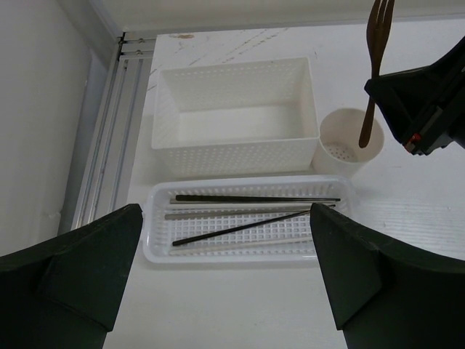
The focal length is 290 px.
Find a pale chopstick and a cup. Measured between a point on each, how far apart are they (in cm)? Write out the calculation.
Pale chopstick: pixel (302, 239), depth ≈ 37.6 cm
Cup: pixel (339, 123), depth ≈ 37.1 cm
Gap in the image plane ≈ 16.0 cm
Depth gap = 37.6 − 37.1 = 0.5 cm
Total distance = √(gap in the image plane² + depth gap²) = √(16.0² + 0.5²) = 16.0 cm
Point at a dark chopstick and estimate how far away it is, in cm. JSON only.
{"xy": [183, 241], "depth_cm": 38.7}
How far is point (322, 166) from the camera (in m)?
0.368
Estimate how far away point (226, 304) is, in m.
0.362
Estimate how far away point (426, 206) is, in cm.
37.9
